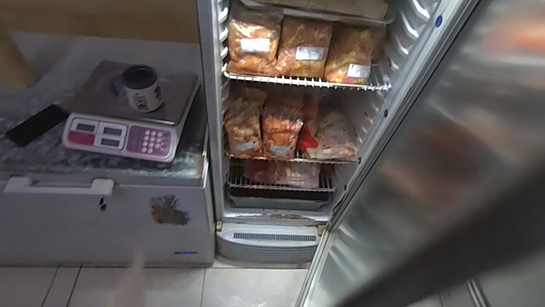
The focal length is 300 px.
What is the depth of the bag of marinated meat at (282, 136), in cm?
100.8
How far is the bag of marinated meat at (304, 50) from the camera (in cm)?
78.4
